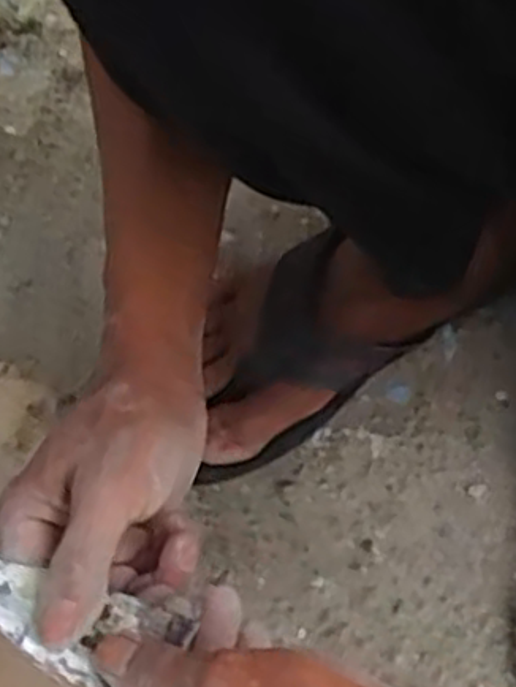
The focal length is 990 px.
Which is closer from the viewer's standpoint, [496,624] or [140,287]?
[140,287]

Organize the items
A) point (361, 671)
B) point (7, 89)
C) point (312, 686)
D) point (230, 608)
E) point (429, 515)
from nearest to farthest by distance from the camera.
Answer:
1. point (312, 686)
2. point (230, 608)
3. point (361, 671)
4. point (429, 515)
5. point (7, 89)

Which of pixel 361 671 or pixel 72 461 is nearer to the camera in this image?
pixel 72 461

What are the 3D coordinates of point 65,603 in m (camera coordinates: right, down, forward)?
(-0.069, 0.093, 0.345)

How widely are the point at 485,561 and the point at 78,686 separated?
0.816 feet

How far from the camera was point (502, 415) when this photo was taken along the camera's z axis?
1.816ft

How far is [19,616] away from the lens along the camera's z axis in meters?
0.355

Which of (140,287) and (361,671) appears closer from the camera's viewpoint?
(140,287)

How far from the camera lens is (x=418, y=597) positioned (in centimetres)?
49.8

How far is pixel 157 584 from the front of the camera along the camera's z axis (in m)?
0.386

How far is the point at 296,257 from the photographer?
1.817 feet

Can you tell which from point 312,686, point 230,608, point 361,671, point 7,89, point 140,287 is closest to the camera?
point 312,686

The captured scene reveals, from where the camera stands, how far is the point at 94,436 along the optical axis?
37.4cm

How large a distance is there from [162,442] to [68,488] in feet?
0.130

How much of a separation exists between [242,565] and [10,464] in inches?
5.67

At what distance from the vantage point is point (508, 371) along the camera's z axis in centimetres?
57.0

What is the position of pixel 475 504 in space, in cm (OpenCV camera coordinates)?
(11.6, 8.6, 52.6)

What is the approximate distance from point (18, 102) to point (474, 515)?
42.8cm

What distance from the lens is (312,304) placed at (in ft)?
1.742

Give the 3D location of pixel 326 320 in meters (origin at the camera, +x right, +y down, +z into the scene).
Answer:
(0.036, -0.012, 0.525)

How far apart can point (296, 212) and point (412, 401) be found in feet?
0.519

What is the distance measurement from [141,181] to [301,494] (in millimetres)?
195

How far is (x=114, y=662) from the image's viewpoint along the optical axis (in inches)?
13.03
